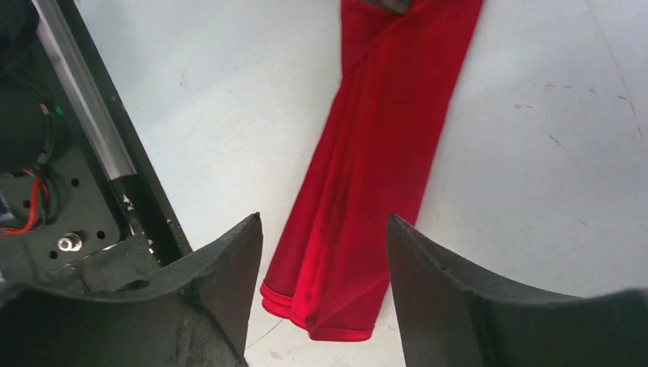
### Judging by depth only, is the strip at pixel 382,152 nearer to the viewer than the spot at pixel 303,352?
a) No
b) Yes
b

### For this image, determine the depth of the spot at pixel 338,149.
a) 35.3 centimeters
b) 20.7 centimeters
b

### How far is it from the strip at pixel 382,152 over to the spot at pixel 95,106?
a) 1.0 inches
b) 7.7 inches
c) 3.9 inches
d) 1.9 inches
b

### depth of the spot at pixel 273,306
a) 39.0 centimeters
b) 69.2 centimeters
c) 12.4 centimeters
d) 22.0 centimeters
d

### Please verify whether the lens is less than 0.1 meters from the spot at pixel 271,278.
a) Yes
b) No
b

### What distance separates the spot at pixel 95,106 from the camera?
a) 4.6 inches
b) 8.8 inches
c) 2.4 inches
b

